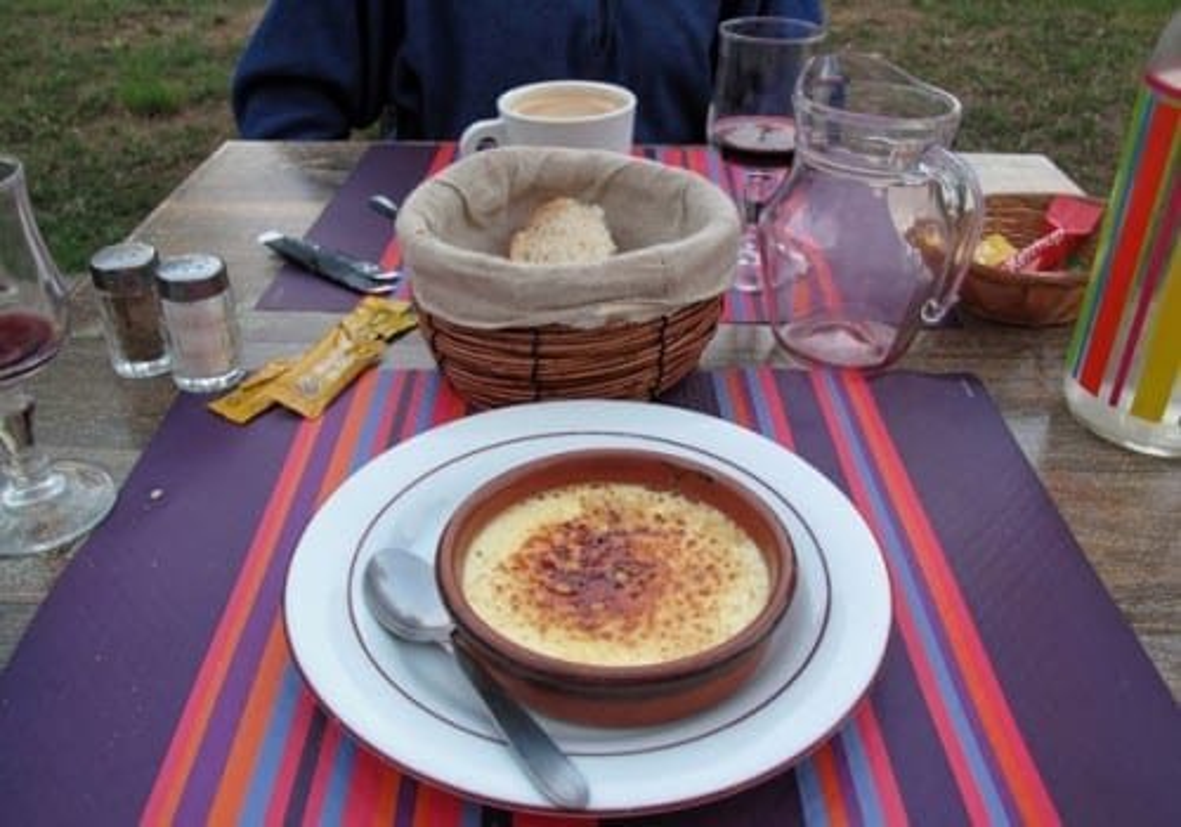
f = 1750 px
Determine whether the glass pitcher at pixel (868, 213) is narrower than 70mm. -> No.
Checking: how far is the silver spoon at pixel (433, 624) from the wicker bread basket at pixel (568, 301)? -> Around 186mm.
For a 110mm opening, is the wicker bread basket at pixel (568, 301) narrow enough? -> No.
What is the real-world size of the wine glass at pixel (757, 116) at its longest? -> I'd guess 170mm.
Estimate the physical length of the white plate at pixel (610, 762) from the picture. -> around 242mm
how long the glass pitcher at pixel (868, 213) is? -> Somewhere around 168mm.
